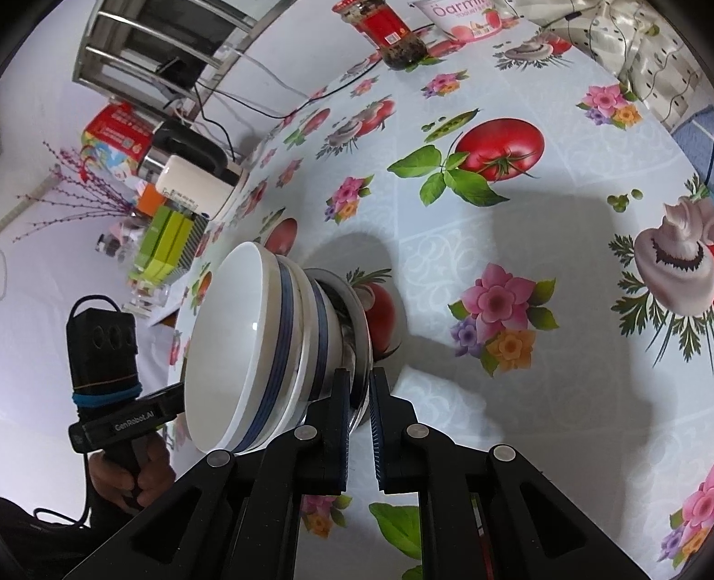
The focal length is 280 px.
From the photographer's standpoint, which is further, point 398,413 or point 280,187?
point 280,187

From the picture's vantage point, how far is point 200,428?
4.89 inches

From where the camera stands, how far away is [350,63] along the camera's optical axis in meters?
0.494

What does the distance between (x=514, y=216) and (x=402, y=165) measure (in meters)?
0.114

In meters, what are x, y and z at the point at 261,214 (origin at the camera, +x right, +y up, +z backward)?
(-0.138, 0.111, -0.384)

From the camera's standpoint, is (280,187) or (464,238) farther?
(280,187)

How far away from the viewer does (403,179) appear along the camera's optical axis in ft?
0.695

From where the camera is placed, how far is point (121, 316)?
19.3 cm

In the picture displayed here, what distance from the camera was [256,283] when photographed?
0.153 metres

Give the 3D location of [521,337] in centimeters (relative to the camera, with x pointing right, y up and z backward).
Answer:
(7.9, -2.2, -11.7)

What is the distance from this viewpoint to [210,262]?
49.1cm

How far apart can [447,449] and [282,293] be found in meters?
0.081

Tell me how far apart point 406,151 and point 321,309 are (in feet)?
0.580

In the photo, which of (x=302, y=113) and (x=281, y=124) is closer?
(x=302, y=113)

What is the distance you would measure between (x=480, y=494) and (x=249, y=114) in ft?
2.862

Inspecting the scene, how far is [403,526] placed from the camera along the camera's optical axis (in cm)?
11.2

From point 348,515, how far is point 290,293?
0.475 feet

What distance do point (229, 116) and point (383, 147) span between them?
0.663 metres

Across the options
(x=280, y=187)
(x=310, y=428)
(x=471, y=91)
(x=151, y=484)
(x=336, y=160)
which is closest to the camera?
(x=310, y=428)

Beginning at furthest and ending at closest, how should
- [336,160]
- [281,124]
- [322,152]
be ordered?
[281,124], [322,152], [336,160]

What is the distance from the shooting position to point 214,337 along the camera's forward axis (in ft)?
0.558

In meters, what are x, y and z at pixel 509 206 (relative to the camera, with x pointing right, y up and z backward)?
(0.090, 0.051, -0.143)

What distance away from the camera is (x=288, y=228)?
309 mm
